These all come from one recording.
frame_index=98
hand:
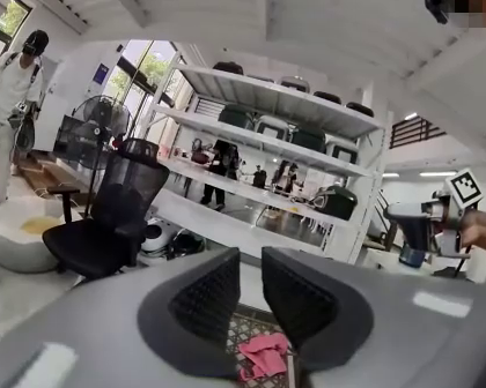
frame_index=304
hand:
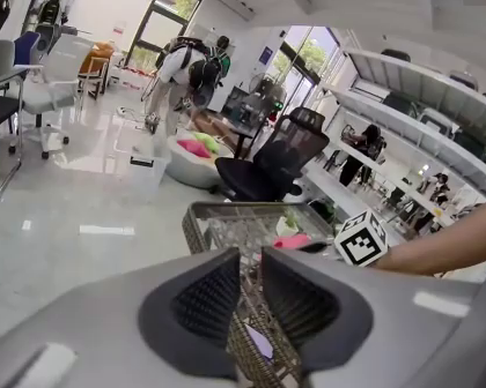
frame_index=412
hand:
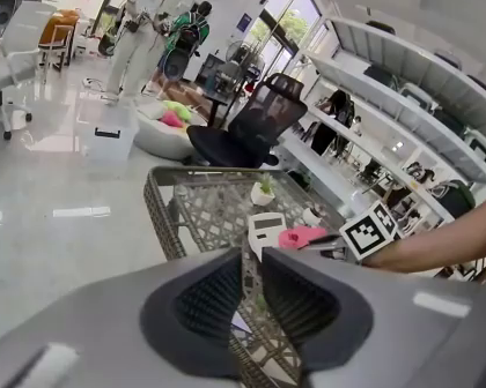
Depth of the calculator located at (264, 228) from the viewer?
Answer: Measured from the camera, the calculator located at (264, 228) is 0.40 m away.
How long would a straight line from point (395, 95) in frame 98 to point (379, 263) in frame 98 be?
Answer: Going straight from point (395, 95) in frame 98 to point (379, 263) in frame 98 covers 2.02 m.
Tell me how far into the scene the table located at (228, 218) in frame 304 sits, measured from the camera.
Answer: The distance between the lens and the table located at (228, 218) in frame 304 is 0.53 m.
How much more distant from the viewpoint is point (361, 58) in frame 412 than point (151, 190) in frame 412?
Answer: From the camera, point (361, 58) in frame 412 is more distant than point (151, 190) in frame 412 by 0.93 m.
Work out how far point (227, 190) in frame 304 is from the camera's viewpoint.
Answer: The z-distance from the camera to point (227, 190) in frame 304 is 1.76 m.
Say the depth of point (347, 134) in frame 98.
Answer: Point (347, 134) in frame 98 appears at a camera distance of 1.58 m.
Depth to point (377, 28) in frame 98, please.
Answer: From the lens, point (377, 28) in frame 98 is about 0.95 m away.
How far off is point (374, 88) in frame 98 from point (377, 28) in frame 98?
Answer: Between point (377, 28) in frame 98 and point (374, 88) in frame 98, the distance is 0.70 m.
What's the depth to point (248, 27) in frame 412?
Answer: Relative to the camera, point (248, 27) in frame 412 sits at a depth of 3.34 m.
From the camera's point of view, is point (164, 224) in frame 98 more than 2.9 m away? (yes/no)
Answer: No.
